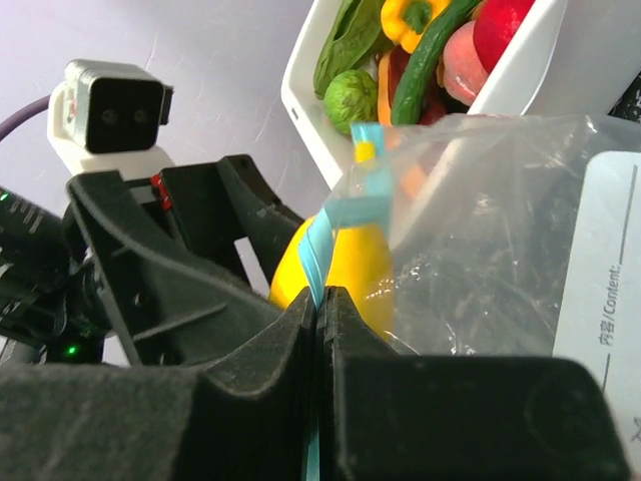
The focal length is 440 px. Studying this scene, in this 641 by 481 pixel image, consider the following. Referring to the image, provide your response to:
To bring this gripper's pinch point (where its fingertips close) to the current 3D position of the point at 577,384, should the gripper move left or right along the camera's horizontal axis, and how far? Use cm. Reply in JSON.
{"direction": "right", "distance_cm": 2.0}

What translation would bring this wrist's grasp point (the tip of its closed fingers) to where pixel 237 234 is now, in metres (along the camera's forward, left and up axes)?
(0.108, 0.048, 0.022)

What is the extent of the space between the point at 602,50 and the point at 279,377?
33.3 centimetres

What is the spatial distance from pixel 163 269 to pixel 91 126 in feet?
0.28

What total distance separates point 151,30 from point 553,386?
742 mm

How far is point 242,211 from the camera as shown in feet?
0.85

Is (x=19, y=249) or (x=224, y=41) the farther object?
(x=224, y=41)

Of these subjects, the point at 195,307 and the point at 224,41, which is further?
the point at 224,41

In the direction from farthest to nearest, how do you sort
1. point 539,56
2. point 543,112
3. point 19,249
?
point 543,112 > point 539,56 > point 19,249

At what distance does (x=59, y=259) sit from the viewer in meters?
0.26

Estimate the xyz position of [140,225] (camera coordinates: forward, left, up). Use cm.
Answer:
(19.4, 7.8, 0.6)

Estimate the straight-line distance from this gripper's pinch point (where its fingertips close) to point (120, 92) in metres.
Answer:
0.15

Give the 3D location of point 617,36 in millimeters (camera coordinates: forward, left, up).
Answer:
(285, -204, 140)

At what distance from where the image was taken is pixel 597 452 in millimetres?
29

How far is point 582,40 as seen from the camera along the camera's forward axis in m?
0.27

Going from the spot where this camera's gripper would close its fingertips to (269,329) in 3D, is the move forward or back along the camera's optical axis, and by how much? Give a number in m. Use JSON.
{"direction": "back", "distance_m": 0.044}

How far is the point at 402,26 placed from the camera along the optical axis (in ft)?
1.36

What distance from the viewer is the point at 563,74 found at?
284 millimetres

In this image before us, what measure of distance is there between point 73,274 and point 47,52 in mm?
479

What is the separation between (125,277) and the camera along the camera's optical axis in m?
0.20

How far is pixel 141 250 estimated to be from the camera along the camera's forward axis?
0.608 feet

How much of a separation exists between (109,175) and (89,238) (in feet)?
0.10

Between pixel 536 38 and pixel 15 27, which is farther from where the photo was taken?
pixel 15 27

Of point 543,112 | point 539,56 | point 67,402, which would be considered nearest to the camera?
point 67,402

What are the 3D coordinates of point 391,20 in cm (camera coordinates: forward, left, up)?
(41.7, -6.9, 21.3)

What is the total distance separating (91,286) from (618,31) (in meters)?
0.38

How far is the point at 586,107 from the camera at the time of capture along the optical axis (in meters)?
0.32
